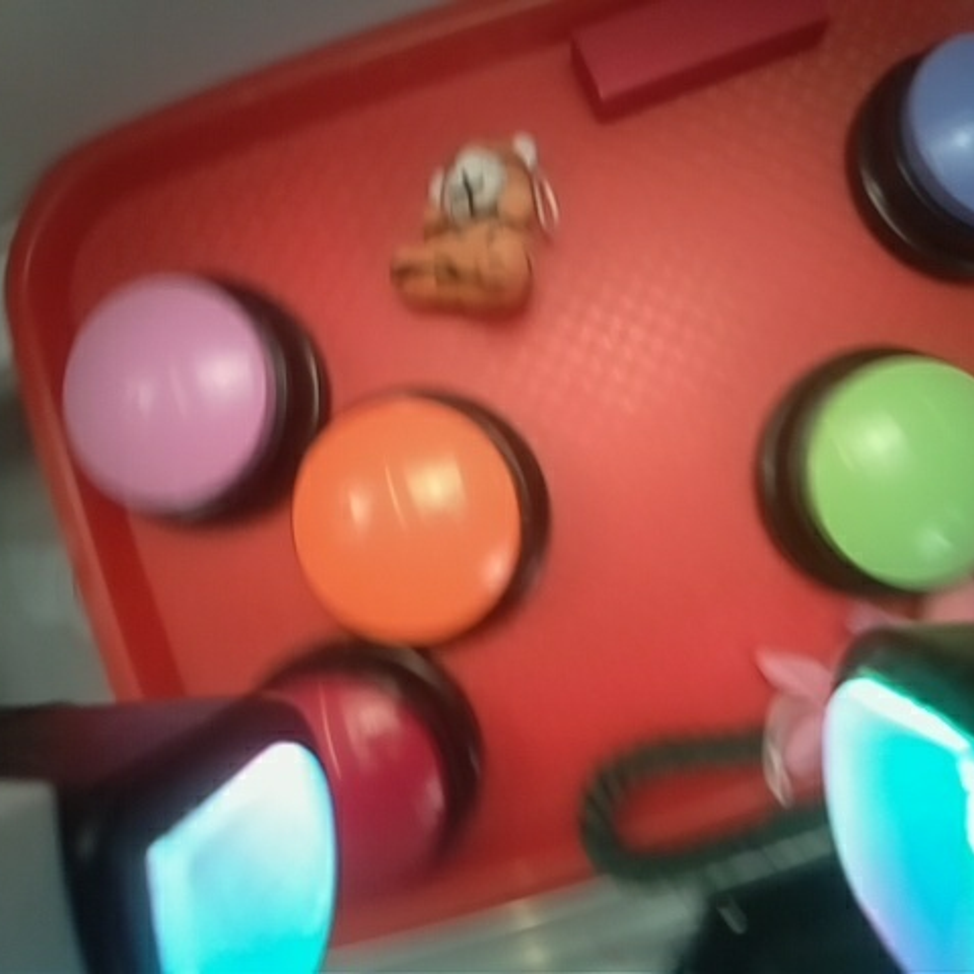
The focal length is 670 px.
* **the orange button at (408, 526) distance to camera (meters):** 0.21
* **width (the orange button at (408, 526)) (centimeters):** 7
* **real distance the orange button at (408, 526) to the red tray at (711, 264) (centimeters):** 14
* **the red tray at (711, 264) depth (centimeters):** 24
